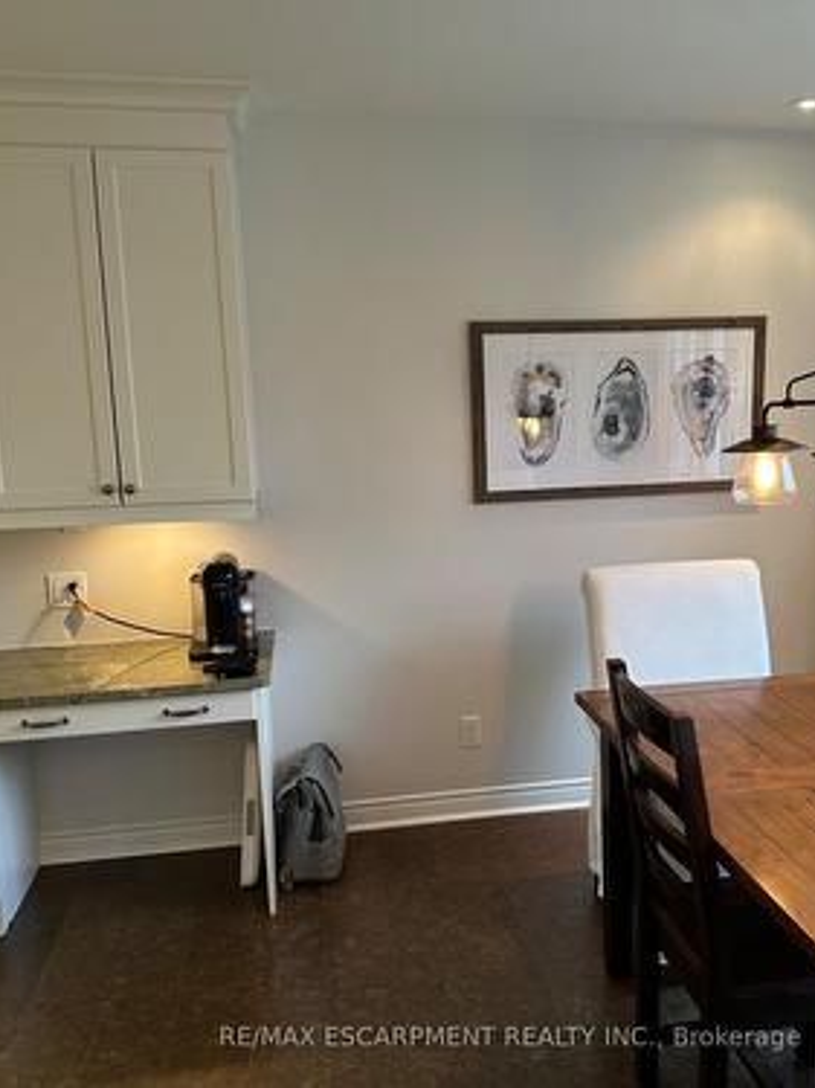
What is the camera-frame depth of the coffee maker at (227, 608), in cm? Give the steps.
Edges: (225, 553), (225, 678)
Actual size across the view ≈ 38.9 cm
Apparent size = 678 - 553 = 125 px
Focal length ≈ 940 px
Distance = focal length · actual size / apparent size = 940 · 38.9 / 125 = 292.5 cm
